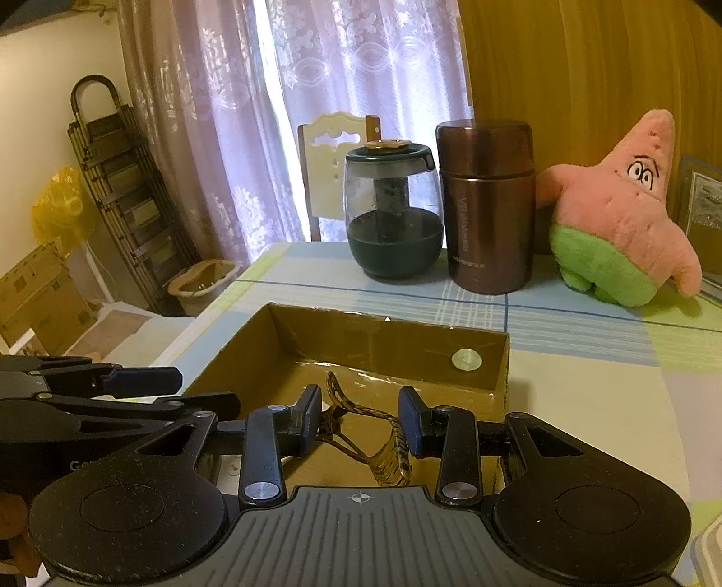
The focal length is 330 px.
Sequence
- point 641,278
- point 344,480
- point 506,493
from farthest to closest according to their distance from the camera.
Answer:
point 641,278
point 344,480
point 506,493

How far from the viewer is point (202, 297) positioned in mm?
1567

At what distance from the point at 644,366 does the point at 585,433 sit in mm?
109

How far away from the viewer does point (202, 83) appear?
1210 millimetres

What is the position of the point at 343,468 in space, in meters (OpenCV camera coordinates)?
(-0.012, 0.113, 0.226)

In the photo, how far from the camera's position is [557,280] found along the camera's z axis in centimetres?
36.8

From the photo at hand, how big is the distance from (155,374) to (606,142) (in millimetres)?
516

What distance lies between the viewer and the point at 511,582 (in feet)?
0.110

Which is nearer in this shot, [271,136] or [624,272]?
[624,272]

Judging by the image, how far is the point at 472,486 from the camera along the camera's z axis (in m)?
0.058

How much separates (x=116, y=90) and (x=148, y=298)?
136.3 centimetres

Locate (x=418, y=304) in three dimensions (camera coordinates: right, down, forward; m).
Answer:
(0.067, -0.009, 0.384)

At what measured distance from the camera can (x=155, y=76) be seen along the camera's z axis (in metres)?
1.248

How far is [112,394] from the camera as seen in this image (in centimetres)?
15.4

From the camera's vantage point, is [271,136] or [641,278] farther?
[271,136]

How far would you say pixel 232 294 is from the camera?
1.508ft

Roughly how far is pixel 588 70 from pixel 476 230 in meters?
0.266

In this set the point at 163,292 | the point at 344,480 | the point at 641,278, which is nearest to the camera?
the point at 344,480

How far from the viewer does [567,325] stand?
0.997ft

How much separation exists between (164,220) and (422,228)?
78.20 inches

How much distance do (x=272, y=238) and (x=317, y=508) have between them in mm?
1679

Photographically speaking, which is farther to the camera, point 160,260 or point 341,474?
point 160,260

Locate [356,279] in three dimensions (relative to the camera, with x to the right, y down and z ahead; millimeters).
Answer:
(-5, -42, 442)
